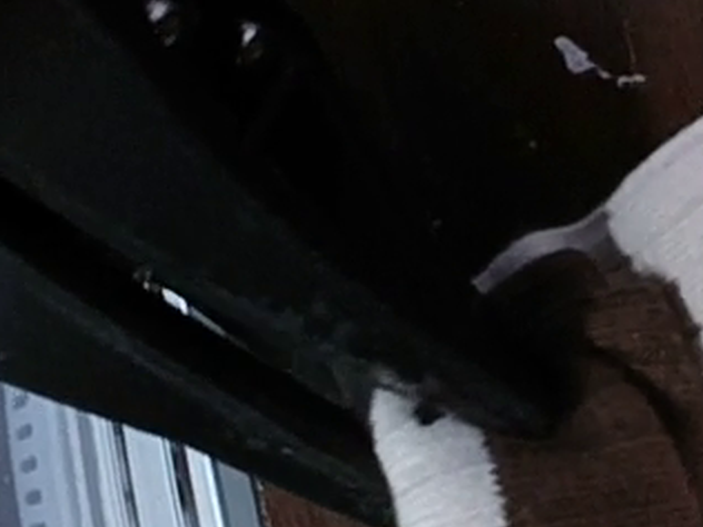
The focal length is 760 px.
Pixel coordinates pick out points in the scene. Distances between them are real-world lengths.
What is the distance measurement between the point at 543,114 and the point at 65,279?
0.240 ft

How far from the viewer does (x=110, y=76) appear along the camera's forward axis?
67 mm

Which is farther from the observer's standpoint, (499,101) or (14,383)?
(499,101)

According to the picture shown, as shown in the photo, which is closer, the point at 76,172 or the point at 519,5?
the point at 76,172

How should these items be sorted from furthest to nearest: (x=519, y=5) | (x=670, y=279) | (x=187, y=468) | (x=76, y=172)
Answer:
(x=187, y=468)
(x=519, y=5)
(x=670, y=279)
(x=76, y=172)

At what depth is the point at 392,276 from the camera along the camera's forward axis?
0.257 feet

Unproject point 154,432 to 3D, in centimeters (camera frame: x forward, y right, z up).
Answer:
(8.3, -2.3, -1.9)

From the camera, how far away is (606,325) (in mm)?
87

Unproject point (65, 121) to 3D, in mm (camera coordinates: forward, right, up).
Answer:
(68, -28, 13)

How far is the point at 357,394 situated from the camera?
0.289 feet

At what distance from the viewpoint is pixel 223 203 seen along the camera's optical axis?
0.232ft

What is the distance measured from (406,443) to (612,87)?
60 millimetres

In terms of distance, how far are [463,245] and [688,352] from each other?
43 mm

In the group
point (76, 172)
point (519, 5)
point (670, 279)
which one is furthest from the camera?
point (519, 5)

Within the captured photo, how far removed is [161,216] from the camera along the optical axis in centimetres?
7.1

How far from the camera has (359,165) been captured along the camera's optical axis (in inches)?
4.04

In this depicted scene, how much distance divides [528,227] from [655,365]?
0.110ft

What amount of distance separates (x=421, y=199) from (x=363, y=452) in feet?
0.181

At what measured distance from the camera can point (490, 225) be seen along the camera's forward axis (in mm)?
117

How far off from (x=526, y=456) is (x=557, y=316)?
0.023 metres

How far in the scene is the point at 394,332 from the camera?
74 mm

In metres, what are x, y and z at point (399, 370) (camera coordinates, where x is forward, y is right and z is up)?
(0.075, 0.005, -0.011)

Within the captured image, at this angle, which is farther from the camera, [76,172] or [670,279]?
[670,279]
